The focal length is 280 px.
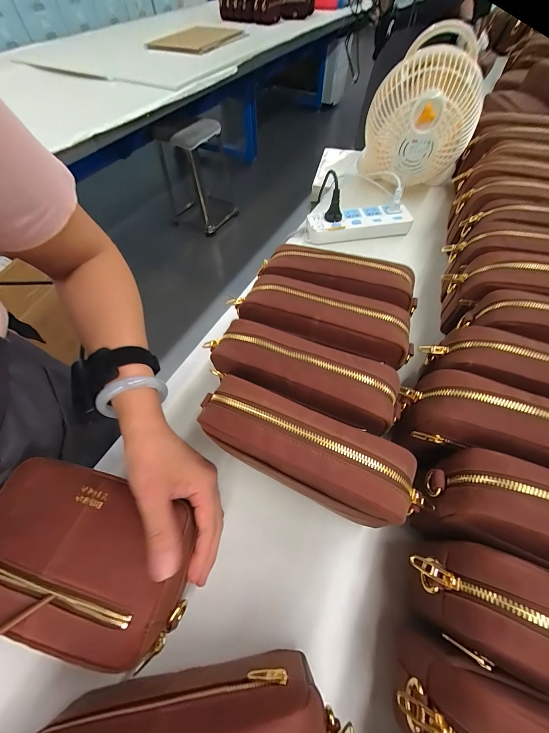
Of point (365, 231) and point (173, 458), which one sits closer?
point (173, 458)

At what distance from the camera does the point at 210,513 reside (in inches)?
9.85

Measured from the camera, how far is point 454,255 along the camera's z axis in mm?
409

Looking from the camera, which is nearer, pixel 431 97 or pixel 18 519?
pixel 18 519

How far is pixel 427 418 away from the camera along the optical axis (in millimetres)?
251

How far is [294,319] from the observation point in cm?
30.5

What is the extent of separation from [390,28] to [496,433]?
4.664ft

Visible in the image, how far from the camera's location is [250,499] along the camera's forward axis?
309 millimetres

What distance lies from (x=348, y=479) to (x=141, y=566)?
0.19 metres

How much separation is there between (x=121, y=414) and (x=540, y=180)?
0.68m

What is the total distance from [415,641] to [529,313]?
32.9 centimetres

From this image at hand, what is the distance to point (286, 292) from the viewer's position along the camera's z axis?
1.009 feet

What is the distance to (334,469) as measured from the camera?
210 millimetres

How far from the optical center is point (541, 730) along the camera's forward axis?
0.14 m

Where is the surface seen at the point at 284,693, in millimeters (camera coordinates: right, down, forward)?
(6, 197, 168)

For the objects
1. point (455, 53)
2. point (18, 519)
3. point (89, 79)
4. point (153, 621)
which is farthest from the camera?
point (89, 79)

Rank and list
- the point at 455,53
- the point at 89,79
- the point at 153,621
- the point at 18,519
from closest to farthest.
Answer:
the point at 153,621 < the point at 18,519 < the point at 455,53 < the point at 89,79

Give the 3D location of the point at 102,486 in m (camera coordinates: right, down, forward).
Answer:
(-0.162, 0.113, 0.262)

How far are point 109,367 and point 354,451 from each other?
0.814ft

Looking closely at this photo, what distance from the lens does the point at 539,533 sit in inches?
7.47

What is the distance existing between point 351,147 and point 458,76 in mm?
791

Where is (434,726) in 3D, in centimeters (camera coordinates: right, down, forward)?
(9.1, 20.5, 15.8)
